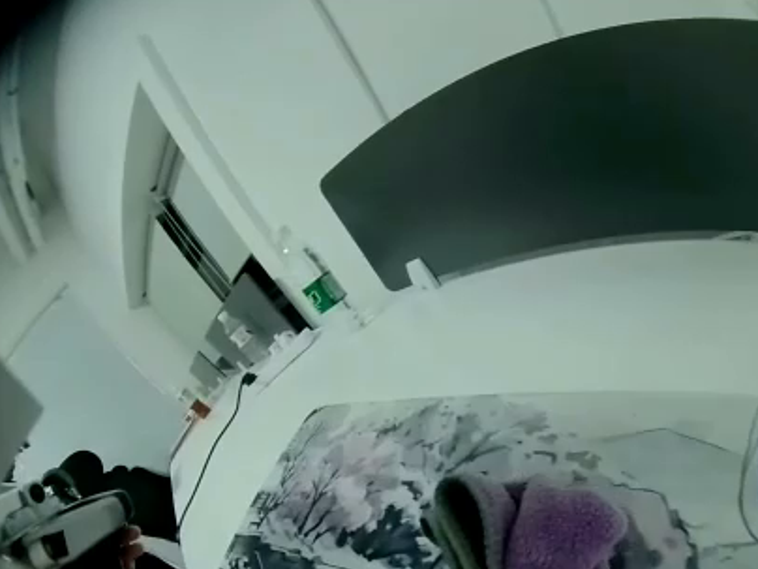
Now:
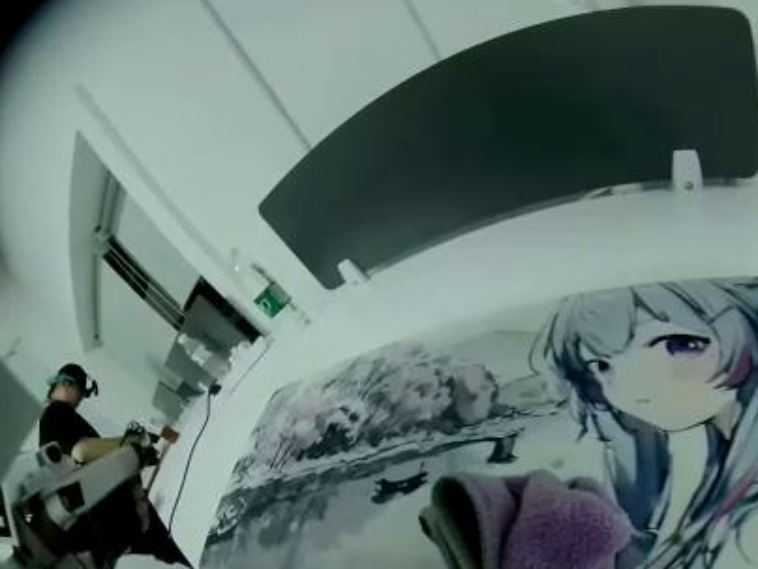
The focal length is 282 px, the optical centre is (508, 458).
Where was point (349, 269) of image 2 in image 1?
[420, 270]
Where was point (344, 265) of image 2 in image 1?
[414, 265]
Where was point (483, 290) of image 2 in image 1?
[627, 344]
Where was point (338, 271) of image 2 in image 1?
[406, 270]
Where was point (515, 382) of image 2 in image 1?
[723, 548]
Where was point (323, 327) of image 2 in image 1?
[381, 336]
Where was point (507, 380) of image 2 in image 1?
[711, 541]
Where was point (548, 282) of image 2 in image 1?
[732, 362]
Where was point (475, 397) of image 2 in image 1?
[659, 560]
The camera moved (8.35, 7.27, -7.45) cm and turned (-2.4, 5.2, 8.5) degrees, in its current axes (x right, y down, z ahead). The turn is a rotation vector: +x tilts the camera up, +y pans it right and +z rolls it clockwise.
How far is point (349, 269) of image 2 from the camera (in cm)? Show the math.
Match in image 1: (420, 270)
Lens distortion: too large to triangulate
Depth by eye ≈ 45.3 cm
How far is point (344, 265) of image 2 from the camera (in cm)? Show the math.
Match in image 1: (414, 265)
Lens distortion: too large to triangulate
Depth by eye ≈ 44.7 cm
